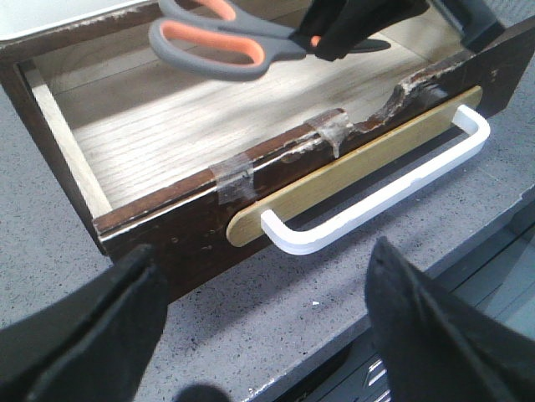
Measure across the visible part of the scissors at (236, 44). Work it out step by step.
Real size ≈ 8.2 cm
Opposite edges: (157, 19), (286, 60)
Apparent size = √((286 - 157)² + (60 - 19)²) = 135 px
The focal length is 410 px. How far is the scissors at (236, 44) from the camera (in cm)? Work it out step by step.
Depth = focal length · real size / apparent size = 410 · 8.2 / 135 = 24.9 cm
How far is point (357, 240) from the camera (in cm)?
38.2
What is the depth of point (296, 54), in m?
0.268
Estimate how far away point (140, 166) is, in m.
0.309
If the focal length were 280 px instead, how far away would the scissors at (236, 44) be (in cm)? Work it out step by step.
Depth = focal length · real size / apparent size = 280 · 8.2 / 135 = 17.0 cm
